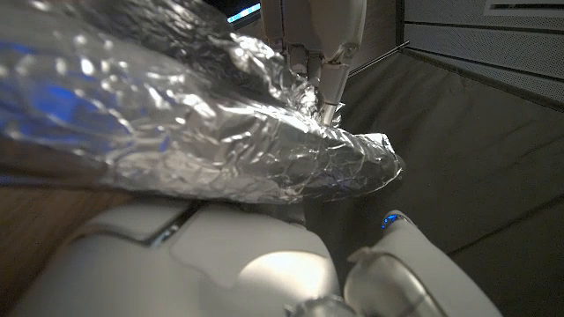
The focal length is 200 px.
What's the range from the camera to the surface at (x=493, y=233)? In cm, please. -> 37.1 cm
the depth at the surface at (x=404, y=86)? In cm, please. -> 73.5 cm
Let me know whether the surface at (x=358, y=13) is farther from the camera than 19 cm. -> no
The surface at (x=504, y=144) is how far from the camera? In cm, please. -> 47.8 cm
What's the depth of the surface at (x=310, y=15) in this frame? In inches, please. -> 7.0 in
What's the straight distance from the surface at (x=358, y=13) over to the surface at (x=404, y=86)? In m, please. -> 0.735 m
